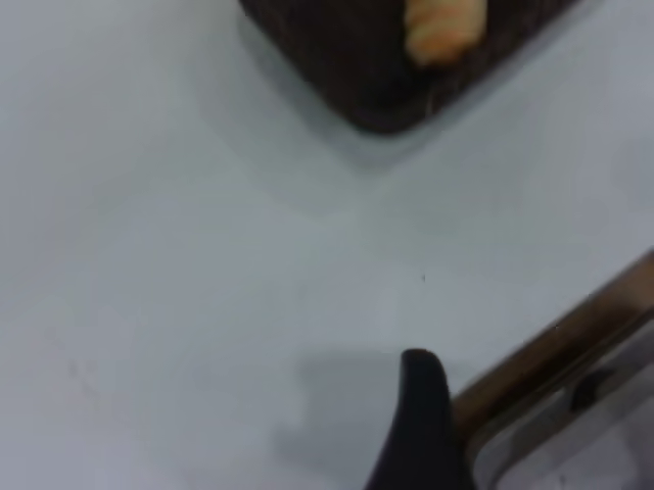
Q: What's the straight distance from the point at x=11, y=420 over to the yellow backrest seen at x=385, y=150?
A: not in the image
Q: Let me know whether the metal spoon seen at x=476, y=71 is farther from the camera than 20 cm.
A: no metal spoon visible
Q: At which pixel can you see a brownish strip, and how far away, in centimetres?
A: x=557, y=352, 50.2 cm
